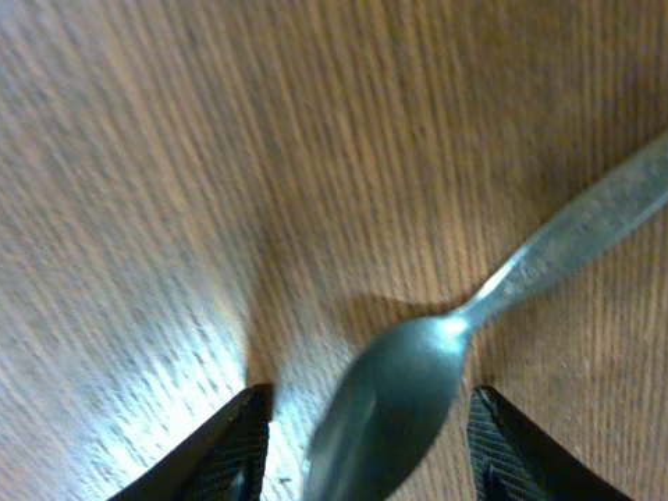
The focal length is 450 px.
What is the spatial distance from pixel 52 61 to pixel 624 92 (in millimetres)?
91

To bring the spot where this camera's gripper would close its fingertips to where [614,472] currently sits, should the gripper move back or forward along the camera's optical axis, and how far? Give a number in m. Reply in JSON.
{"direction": "forward", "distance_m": 0.018}

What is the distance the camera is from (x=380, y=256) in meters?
0.085

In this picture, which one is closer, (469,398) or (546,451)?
(546,451)

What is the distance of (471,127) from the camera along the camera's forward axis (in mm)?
75

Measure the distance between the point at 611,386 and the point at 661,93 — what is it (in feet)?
0.214

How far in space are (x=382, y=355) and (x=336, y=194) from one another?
3.6 cm

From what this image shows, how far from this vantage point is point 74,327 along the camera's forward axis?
90 mm

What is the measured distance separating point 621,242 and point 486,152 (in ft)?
0.114

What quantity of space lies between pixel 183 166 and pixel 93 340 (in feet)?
0.135

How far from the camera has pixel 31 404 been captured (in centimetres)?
9.8

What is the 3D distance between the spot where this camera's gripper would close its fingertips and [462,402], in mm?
23

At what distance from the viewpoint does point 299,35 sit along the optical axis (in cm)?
6.9

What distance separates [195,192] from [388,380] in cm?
5.4

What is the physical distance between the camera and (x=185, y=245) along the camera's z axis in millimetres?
83

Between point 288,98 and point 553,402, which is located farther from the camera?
point 553,402

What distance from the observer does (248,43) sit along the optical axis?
0.227 ft

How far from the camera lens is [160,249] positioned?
0.083 m

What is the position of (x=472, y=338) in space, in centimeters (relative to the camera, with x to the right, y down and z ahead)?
(2.9, 1.9, 9.3)

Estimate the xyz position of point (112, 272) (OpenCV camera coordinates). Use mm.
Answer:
(-40, 4, 85)

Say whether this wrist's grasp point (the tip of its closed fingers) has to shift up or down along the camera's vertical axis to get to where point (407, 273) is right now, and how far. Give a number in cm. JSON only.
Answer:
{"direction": "up", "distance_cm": 3.0}

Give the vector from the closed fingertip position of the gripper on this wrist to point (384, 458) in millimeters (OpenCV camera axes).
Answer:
(5, 15, 10)

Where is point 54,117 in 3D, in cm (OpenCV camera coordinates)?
(-4.3, -2.1, 7.4)

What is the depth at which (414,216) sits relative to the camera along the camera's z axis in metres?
0.081

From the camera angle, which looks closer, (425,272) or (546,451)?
(546,451)
